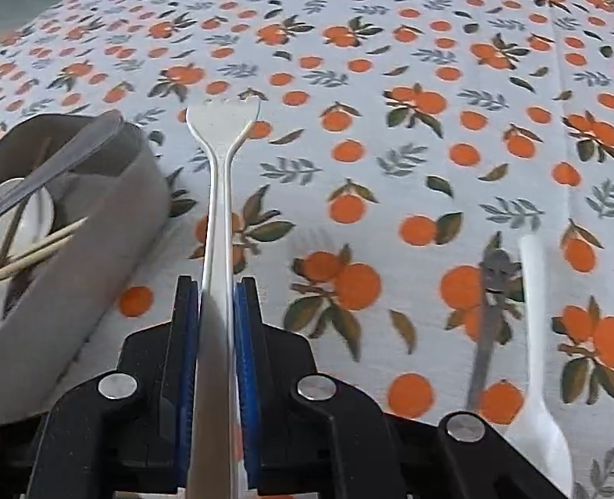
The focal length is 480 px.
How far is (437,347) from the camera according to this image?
8.52 inches

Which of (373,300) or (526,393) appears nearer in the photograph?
(526,393)

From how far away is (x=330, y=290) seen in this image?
0.242 m

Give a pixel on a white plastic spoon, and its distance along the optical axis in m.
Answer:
(539, 352), 0.202 m

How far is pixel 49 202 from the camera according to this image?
10.67 inches

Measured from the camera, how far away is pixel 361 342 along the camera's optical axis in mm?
223

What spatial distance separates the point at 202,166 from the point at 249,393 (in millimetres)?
248

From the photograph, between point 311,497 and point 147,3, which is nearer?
point 311,497

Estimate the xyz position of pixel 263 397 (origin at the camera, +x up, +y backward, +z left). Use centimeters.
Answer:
(-2.7, -8.5, 0.7)

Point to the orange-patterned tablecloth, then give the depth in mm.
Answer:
[531,118], 310 mm

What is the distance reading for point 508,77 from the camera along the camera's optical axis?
34.4cm

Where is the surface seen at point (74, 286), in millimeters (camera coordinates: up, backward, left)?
(-20, -214, 111)

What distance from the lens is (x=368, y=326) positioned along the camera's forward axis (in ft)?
0.747

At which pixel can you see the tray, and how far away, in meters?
(125, 227), 0.243 meters

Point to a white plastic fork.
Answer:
(216, 196)

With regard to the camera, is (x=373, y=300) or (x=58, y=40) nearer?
(x=373, y=300)

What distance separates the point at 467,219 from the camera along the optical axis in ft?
0.857

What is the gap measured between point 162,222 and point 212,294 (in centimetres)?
16.5

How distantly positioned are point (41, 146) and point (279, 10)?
299 mm

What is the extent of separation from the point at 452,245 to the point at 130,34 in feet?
1.402

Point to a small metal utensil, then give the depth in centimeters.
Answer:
[492, 313], 22.3 centimeters

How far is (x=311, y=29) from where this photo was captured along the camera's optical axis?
0.426 metres
